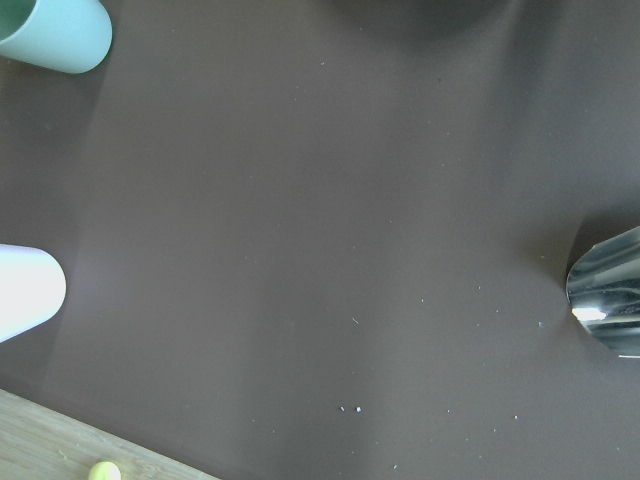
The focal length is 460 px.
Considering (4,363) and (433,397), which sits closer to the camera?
(433,397)

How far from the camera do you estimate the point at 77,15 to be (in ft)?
0.936

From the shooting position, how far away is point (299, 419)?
1.060ft

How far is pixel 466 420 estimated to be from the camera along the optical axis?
0.307 m

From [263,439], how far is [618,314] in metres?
0.241

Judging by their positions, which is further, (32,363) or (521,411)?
(32,363)

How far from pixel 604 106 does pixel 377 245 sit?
16.5 cm

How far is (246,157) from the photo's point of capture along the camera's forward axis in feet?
1.055

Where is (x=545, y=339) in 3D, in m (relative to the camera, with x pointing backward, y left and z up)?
(-0.297, -0.144, -0.065)

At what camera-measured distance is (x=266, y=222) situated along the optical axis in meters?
0.321

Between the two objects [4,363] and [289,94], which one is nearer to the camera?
[289,94]

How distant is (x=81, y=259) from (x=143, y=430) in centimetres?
13.4

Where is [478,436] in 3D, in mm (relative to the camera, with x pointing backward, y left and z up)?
(-306, -104, -131)

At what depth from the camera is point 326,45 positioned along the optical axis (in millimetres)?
311

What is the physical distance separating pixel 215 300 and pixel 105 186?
117mm

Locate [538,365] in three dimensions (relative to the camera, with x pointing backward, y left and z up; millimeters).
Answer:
(-299, -140, -82)

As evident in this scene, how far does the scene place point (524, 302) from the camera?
29.9cm

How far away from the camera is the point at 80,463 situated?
346 mm

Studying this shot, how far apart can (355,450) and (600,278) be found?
0.192 metres

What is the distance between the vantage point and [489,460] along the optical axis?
0.305m

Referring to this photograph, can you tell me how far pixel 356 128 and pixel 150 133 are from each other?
0.147 m
